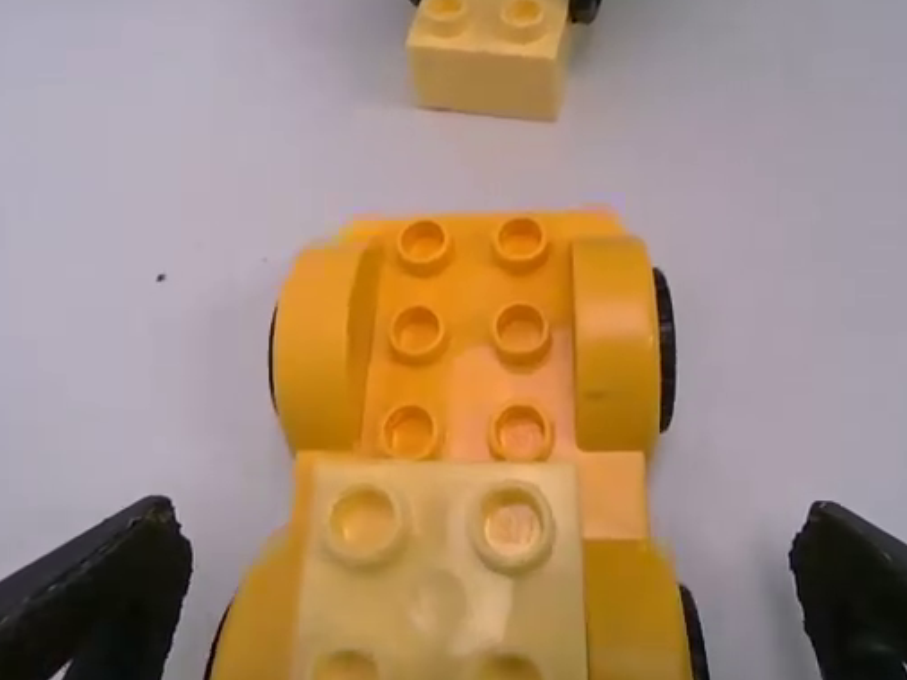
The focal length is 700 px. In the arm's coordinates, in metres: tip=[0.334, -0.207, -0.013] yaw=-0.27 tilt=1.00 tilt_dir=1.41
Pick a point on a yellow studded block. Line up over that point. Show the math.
Yellow studded block: pixel (490, 31)
Going straight down, the gripper lands at: (486, 539)
Error right in the image ≈ 0.002 m
Error up in the image ≈ 0.101 m
Image right, in the arm's axes = (cos(yaw), sin(yaw)) = (cos(-0.27), sin(-0.27)) = (0.964, -0.267)
Image up, in the arm's axes = (-sin(yaw), cos(yaw)) = (0.267, 0.964)
Move = error right · image right + error up · image up = 0.002 · (0.964, -0.267) + 0.101 · (0.267, 0.964) = (0.029, 0.097) m
Target = tip + move = (0.334, -0.207) + (0.029, 0.097) = (0.363, -0.110) m
Distance to move = √(0.029² + 0.097²) = 0.101 m
Lined up before moving (within 0.02 m)? 0.101 ≥ 0.02, so no
